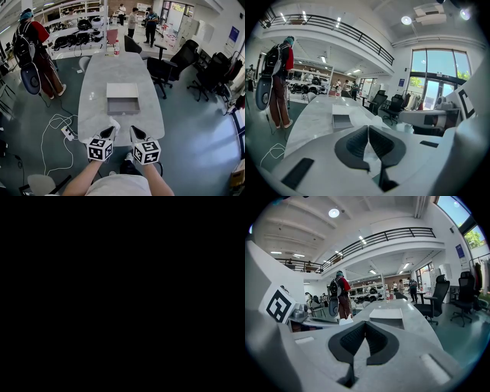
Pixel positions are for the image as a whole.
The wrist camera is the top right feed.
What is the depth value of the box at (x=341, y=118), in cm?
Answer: I'd estimate 36.7 cm.
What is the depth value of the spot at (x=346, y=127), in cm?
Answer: I'd estimate 26.8 cm.
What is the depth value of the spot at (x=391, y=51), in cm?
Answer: I'd estimate 325.3 cm.
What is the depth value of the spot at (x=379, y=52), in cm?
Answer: I'd estimate 269.5 cm.
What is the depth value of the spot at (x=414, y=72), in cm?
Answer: I'd estimate 261.6 cm.
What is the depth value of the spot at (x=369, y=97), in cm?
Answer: I'd estimate 440.8 cm.
